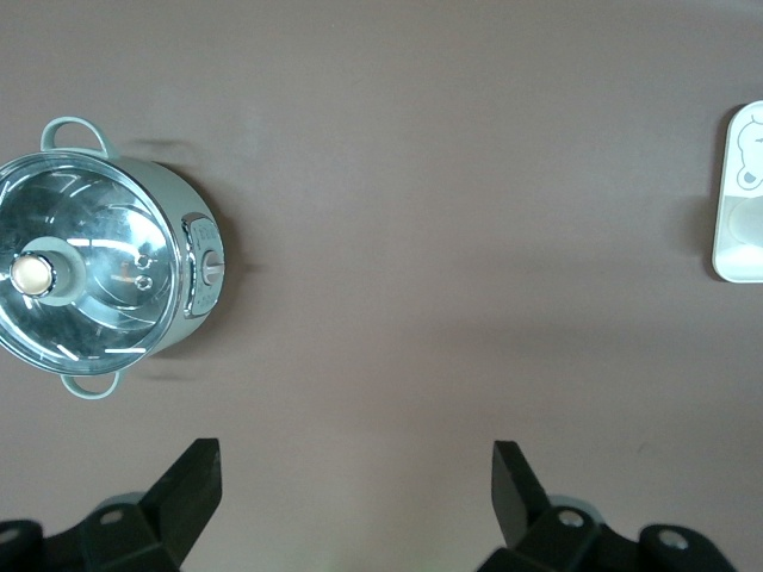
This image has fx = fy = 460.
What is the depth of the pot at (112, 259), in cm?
51.1
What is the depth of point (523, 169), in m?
0.582
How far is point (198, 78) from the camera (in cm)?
57.7
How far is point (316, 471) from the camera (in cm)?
66.0
